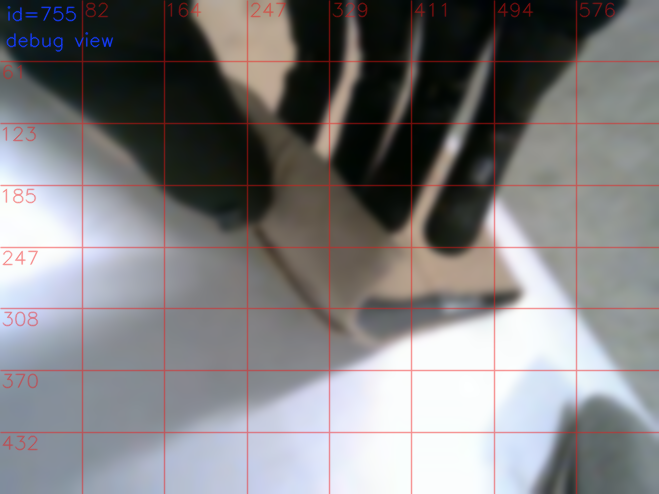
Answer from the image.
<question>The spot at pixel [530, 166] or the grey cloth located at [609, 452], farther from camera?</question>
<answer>the spot at pixel [530, 166]</answer>
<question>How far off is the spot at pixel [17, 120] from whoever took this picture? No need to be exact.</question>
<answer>19 centimeters</answer>
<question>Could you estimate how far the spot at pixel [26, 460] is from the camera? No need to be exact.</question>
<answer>13 centimeters</answer>
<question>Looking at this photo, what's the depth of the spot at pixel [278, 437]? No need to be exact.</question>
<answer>19 centimeters</answer>
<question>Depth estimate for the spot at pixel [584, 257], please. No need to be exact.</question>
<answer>57 centimeters</answer>
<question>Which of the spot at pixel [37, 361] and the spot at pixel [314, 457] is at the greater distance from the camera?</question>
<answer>the spot at pixel [314, 457]</answer>
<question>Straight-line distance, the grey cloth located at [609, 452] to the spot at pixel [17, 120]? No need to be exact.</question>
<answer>43 centimeters</answer>
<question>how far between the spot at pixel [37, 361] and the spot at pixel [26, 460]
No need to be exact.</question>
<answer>3 centimeters</answer>
